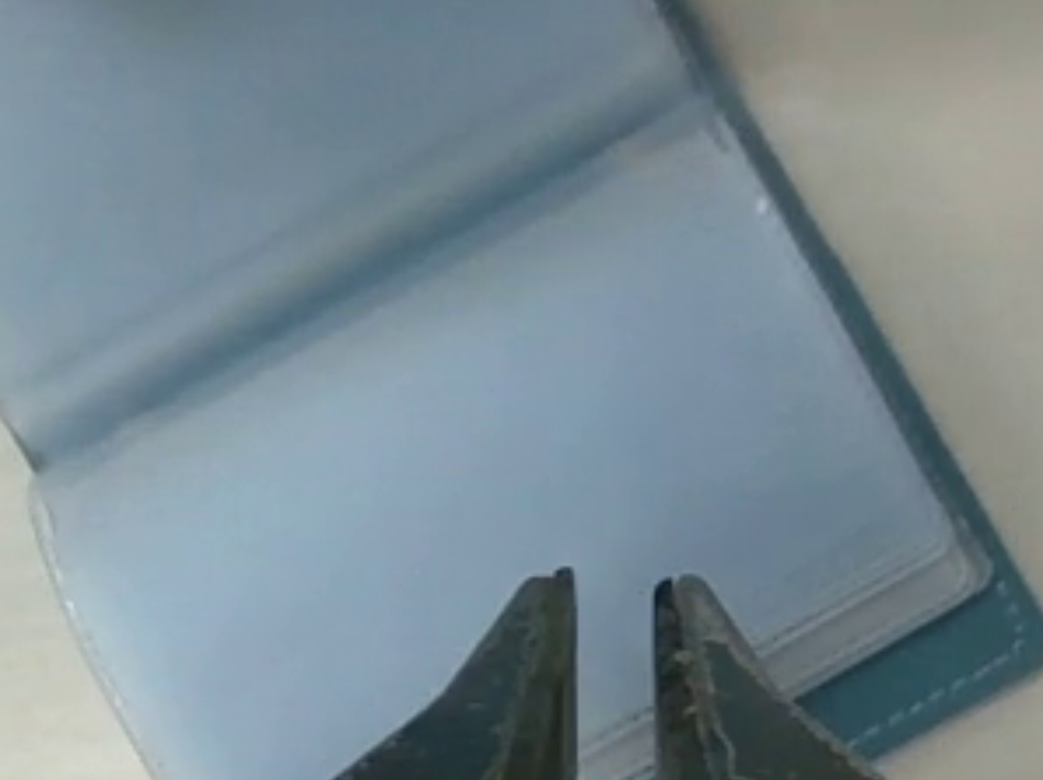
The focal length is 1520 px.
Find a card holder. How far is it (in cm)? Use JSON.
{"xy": [257, 110], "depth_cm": 18.3}
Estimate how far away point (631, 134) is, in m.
0.188
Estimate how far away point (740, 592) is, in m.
0.181
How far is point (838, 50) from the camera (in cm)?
19.3
